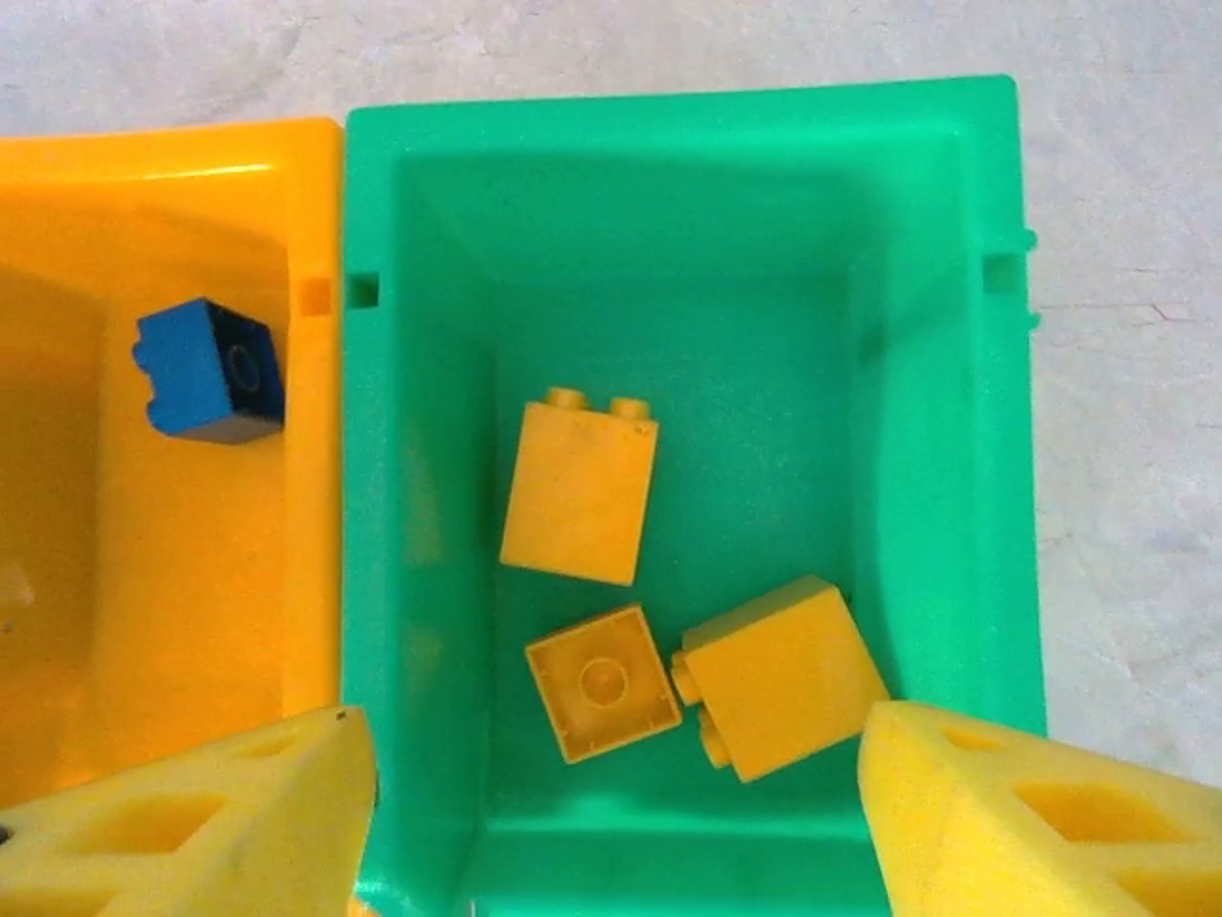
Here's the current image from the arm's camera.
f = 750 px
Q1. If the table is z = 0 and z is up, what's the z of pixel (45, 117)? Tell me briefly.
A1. Pixel (45, 117) is 0.0 cm above the table.

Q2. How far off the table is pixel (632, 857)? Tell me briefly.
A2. Pixel (632, 857) is 2.9 cm above the table.

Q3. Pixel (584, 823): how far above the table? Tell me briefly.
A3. Relative to the table, the height of pixel (584, 823) is 1.5 cm.

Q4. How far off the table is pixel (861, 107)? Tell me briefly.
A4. Pixel (861, 107) is 7.7 cm above the table.

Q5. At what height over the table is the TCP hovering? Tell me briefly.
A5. To bring its tips level with the table, the hand must descend 11.5 cm.

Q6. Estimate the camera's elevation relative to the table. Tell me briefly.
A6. The camera is 20.9 cm above the table.

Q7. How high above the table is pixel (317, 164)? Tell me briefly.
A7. Pixel (317, 164) is 7.8 cm above the table.

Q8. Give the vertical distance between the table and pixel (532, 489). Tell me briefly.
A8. Relative to the table, the height of pixel (532, 489) is 3.8 cm.

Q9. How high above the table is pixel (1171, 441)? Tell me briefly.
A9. Measured up from the table, pixel (1171, 441) is at 0.0 cm.

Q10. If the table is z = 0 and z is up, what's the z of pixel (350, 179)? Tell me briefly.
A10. Pixel (350, 179) is 7.9 cm above the table.

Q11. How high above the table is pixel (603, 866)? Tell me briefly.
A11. Pixel (603, 866) is 3.3 cm above the table.

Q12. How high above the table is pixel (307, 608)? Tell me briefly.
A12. Pixel (307, 608) is 7.9 cm above the table.

